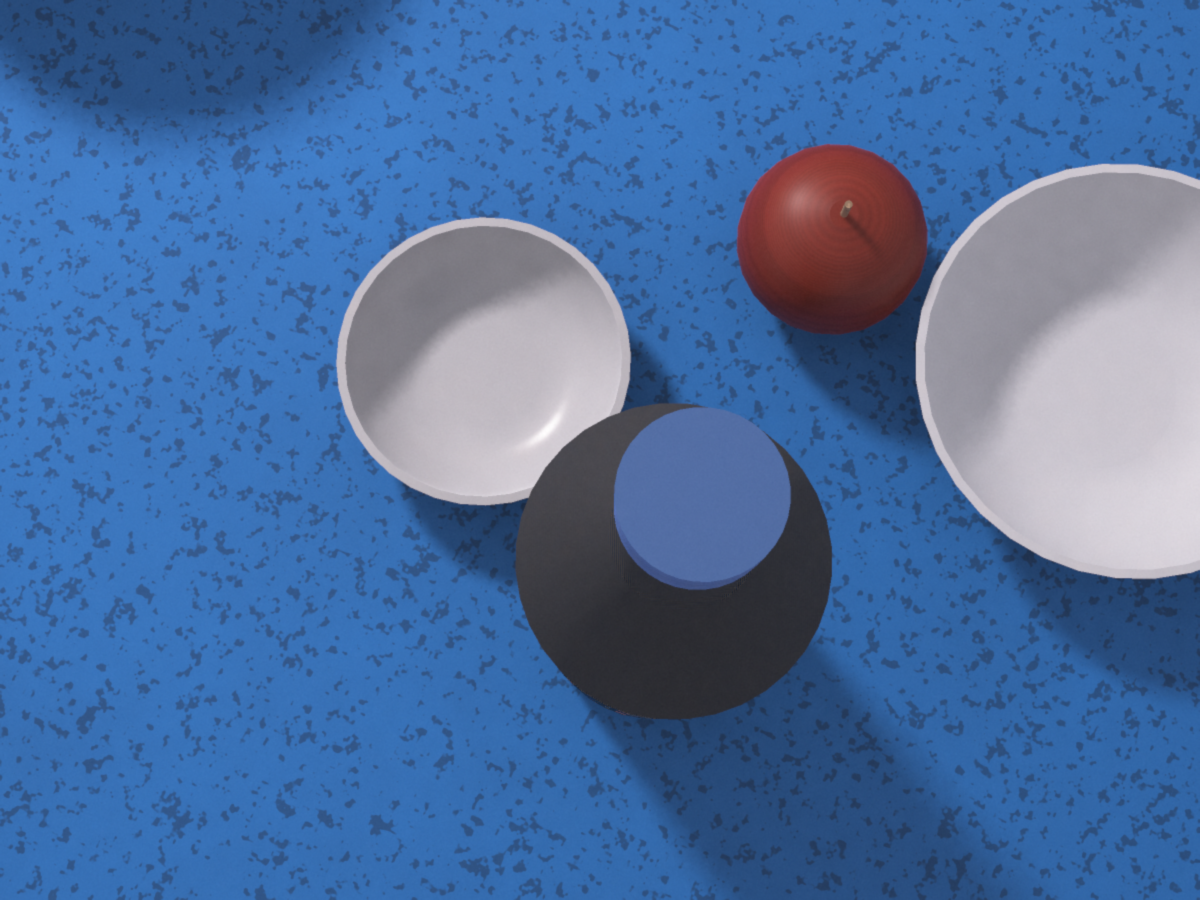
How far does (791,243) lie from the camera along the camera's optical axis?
0.538 meters

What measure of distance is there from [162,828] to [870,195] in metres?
0.323

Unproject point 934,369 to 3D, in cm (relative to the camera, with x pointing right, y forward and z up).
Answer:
(11.5, 56.0, 2.8)

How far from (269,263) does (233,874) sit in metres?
0.217

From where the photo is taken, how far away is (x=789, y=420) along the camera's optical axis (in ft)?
1.919

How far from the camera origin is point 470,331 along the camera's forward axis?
58.6cm

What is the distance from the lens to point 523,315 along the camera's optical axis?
58.7 centimetres

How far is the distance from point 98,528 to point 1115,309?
0.372 meters

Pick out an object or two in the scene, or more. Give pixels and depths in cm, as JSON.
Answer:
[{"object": "bowl", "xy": [480, 358], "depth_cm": 58.5}]

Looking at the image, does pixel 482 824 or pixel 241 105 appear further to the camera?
pixel 241 105

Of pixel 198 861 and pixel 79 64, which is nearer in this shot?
pixel 198 861

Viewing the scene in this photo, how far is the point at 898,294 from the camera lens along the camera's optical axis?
54.9 cm

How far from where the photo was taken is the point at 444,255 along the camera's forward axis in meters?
0.578

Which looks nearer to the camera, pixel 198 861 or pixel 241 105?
pixel 198 861

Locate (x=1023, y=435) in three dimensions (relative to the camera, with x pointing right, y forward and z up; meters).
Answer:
(0.150, 0.580, 0.005)

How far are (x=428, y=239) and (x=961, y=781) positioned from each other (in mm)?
264

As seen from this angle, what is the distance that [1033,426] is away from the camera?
22.85 inches

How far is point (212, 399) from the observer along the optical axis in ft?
1.925
